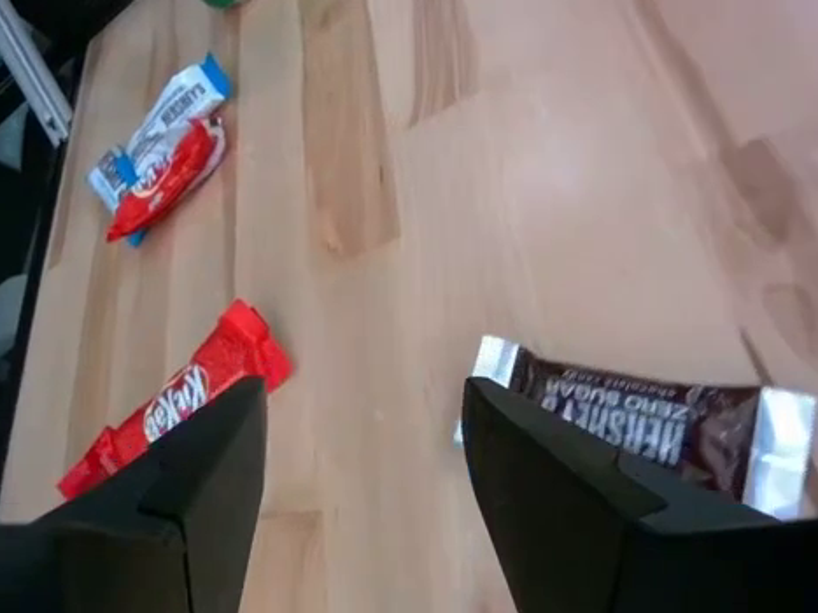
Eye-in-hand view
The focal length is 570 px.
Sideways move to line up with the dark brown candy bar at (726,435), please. 81 millimetres to the right.
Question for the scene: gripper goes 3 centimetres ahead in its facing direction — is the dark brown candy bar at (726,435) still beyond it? No.
